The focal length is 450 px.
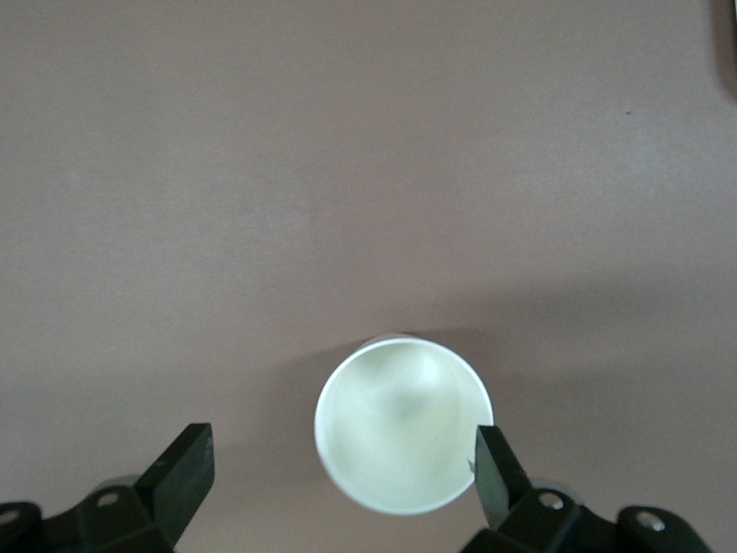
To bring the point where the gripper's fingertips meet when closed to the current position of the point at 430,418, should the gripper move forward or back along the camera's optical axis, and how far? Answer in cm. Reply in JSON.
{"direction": "forward", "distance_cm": 9.5}

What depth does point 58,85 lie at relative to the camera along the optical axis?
26.7 centimetres

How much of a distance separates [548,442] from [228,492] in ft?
0.656

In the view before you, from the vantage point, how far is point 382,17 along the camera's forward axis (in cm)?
26.6

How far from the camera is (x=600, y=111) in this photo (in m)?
0.268

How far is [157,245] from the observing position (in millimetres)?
270

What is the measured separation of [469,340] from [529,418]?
0.201ft

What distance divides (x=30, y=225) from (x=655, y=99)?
15.24 inches

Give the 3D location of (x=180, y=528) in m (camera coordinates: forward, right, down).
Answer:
(0.128, -0.055, 0.071)

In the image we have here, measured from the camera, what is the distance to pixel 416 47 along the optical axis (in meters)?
0.266

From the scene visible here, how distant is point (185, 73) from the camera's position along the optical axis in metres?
0.267

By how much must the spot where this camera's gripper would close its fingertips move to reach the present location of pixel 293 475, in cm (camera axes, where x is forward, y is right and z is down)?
(11.0, -3.8, 5.7)

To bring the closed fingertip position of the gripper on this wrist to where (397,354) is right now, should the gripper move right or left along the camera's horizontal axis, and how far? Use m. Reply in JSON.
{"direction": "right", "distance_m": 0.026}

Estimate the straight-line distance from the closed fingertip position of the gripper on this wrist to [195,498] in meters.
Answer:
0.052

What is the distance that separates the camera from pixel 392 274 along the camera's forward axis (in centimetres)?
27.0

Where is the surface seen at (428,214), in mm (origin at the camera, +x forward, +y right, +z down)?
(269, 34, -40)

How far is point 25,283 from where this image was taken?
270mm

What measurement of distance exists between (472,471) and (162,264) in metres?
0.209

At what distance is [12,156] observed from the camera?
0.268m

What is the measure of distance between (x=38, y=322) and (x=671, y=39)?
421mm

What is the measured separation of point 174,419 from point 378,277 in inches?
6.02

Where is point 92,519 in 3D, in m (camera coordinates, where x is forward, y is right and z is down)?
(0.100, -0.063, 0.054)
